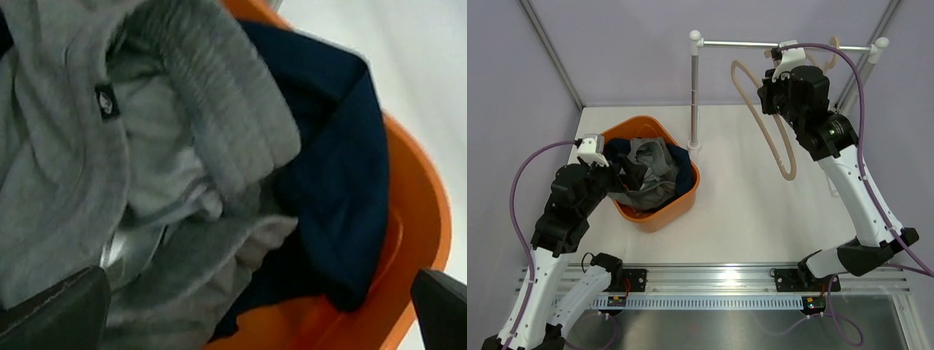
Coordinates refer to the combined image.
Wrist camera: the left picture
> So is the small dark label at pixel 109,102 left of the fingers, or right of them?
left
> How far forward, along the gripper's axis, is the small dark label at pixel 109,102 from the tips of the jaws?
12.6 cm
